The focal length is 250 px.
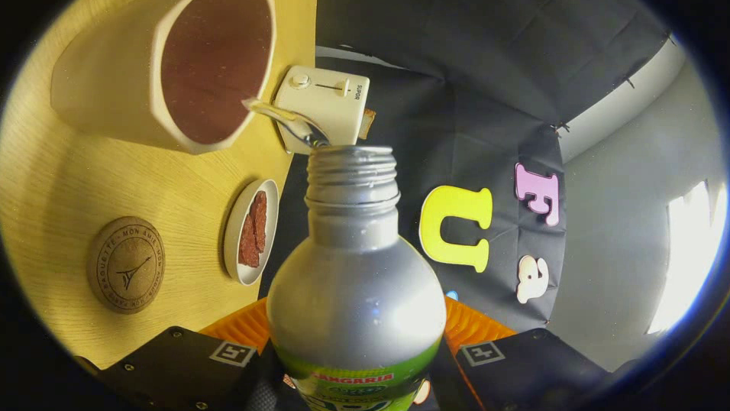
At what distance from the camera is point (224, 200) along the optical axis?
1.046 ft

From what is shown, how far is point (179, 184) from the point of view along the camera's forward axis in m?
0.208

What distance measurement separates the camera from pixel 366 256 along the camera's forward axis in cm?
7.7

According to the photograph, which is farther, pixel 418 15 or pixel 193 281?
pixel 418 15

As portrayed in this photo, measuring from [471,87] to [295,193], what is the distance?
3.066 ft

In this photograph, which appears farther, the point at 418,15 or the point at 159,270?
the point at 418,15

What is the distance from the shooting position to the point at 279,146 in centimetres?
52.3

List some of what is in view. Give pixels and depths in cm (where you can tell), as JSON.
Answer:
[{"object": "wooden table", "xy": [58, 196]}, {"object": "white toaster", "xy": [325, 107], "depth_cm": 39.9}, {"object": "silver bottle", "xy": [356, 287], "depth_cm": 7.1}, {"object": "round cork coaster", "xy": [126, 264]}, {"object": "cream wooden cup", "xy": [165, 66]}, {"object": "small white dish", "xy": [268, 200], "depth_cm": 46.3}]

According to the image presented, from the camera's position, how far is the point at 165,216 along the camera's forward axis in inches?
7.46

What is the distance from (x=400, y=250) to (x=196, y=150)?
0.079 m

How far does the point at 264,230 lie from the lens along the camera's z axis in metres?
0.468

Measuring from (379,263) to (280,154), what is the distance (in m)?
0.537

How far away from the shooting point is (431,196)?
2.494ft

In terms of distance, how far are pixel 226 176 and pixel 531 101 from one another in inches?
52.60

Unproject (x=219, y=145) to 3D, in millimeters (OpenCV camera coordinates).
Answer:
(-55, -25, 80)

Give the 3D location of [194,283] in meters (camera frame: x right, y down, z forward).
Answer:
(-0.218, 0.121, 0.255)

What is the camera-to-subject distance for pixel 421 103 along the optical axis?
0.850 metres

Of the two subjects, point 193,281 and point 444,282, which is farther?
point 444,282
